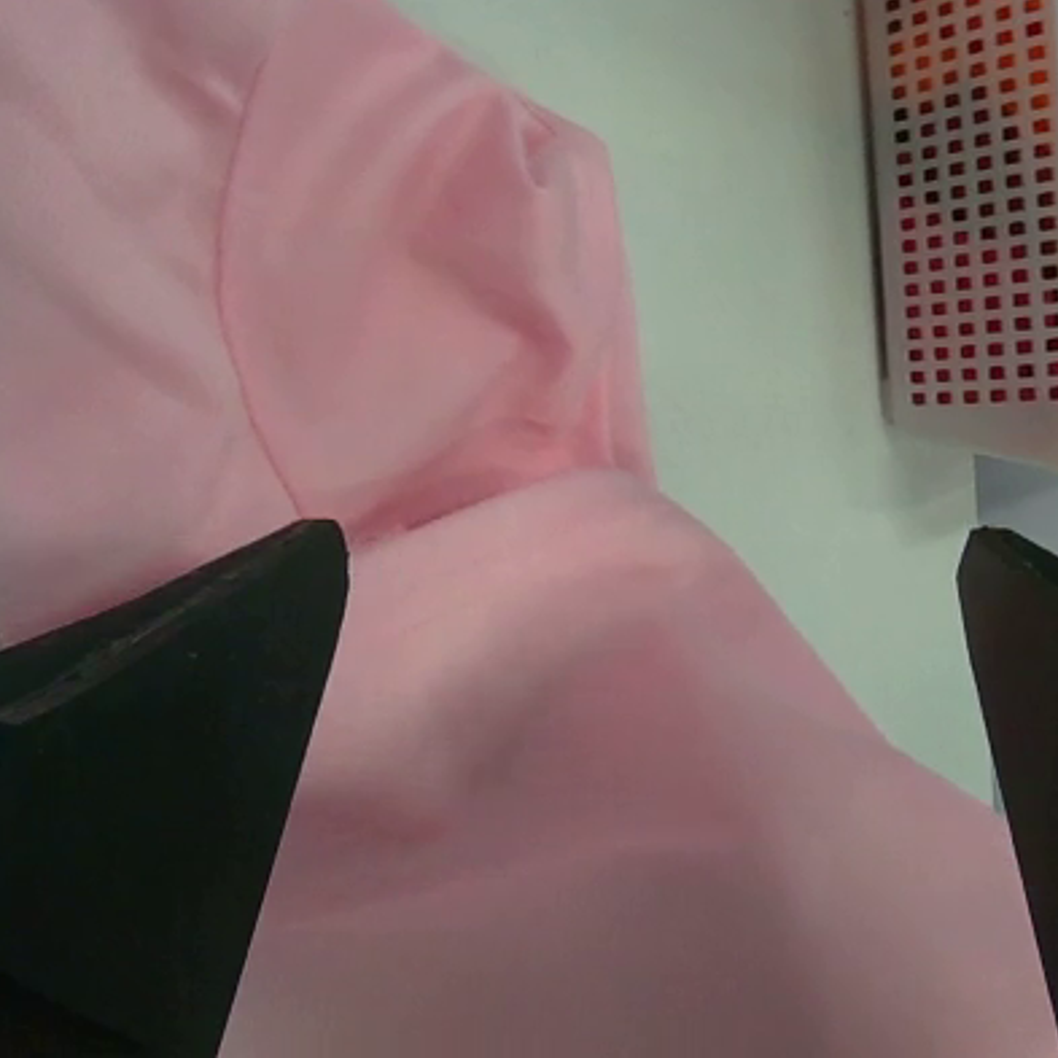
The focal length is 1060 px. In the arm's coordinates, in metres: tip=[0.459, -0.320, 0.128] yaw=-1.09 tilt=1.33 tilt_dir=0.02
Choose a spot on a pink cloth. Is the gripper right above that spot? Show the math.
Pink cloth: pixel (219, 224)
Where the gripper would land: (178, 559)
Offset right in the image ≈ 0.001 m
Offset up in the image ≈ 0.066 m
Image right, in the arm's axes = (cos(yaw), sin(yaw)) = (cos(-1.09), sin(-1.09)) = (0.462, -0.887)
Image up, in the arm's axes = (-sin(yaw), cos(yaw)) = (0.887, 0.462)
Move = offset right * image right + offset up * image up = 0.001 * (0.462, -0.887) + 0.066 * (0.887, 0.462) = (0.059, 0.030) m
Target = tip + move = (0.459, -0.320) + (0.059, 0.030) = (0.518, -0.290) m
Length of the move = sqrt(0.059^2 + 0.030^2) = 0.066 m
Lined up (within 0.02 m)? 0.066 >= 0.02, so no
